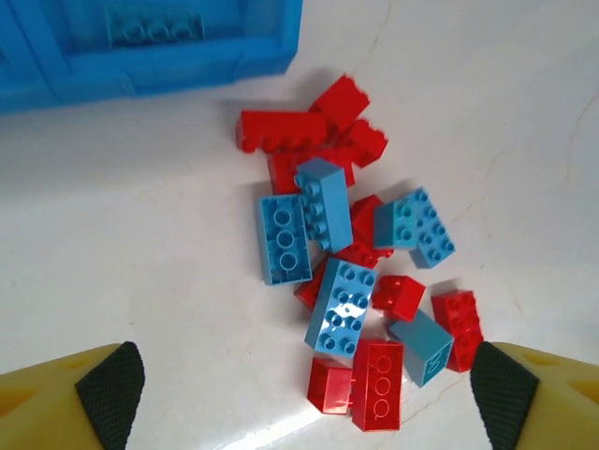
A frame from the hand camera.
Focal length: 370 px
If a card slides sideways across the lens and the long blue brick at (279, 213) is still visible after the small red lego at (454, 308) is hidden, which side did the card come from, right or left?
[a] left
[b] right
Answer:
b
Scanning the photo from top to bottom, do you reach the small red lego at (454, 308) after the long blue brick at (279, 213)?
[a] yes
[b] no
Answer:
a
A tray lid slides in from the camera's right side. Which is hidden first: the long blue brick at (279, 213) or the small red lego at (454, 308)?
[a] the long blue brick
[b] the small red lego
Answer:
b
